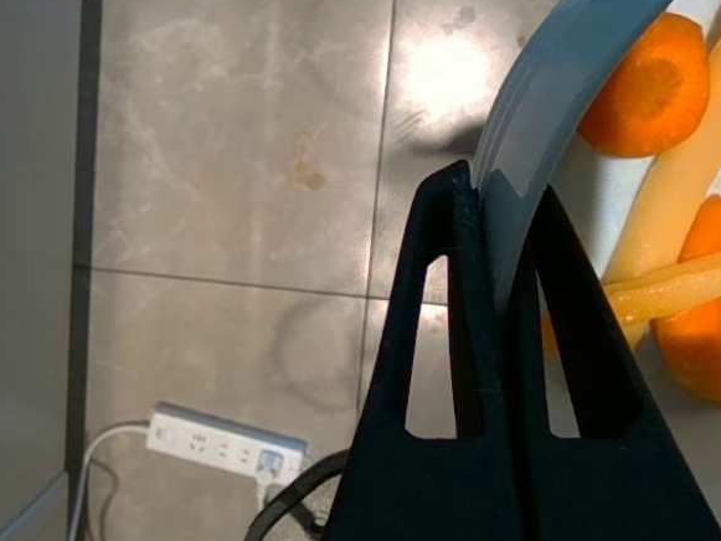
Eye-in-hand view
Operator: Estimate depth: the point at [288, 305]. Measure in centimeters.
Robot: 109.1 centimeters
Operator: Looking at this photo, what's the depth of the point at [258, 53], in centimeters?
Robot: 102.9 centimeters
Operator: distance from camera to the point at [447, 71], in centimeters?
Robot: 101.2 centimeters
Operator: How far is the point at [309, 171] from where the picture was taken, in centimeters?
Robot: 105.3 centimeters
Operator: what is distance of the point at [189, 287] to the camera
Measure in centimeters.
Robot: 109.9 centimeters
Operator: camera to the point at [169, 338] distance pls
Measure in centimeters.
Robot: 111.7 centimeters
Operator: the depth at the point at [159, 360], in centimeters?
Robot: 112.5 centimeters
